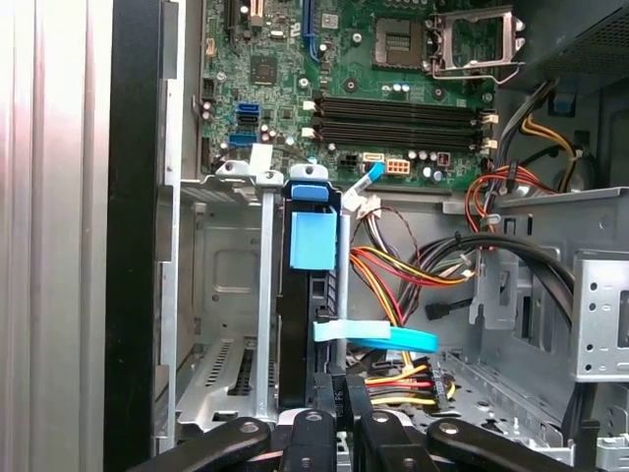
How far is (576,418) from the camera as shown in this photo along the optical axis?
0.206 metres

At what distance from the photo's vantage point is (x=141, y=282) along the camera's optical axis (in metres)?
0.156

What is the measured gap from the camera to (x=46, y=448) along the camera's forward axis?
1.062 feet

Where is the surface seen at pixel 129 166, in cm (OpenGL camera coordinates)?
(-7.4, 3.0, -15.4)

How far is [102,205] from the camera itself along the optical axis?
32.2cm

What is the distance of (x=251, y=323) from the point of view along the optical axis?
1.081 ft

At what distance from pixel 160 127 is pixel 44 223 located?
228mm

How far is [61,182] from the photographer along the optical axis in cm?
31.7

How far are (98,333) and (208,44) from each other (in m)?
0.253

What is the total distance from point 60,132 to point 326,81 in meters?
0.222

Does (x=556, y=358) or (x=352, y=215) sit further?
(x=352, y=215)

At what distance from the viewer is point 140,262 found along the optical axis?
15.6 centimetres

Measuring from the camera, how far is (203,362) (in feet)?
0.849

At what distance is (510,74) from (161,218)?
11.58 inches

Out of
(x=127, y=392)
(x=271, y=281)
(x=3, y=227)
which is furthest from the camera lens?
(x=3, y=227)

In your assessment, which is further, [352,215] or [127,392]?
[352,215]

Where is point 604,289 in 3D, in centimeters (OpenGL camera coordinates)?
(14.3, -2.4, -18.9)
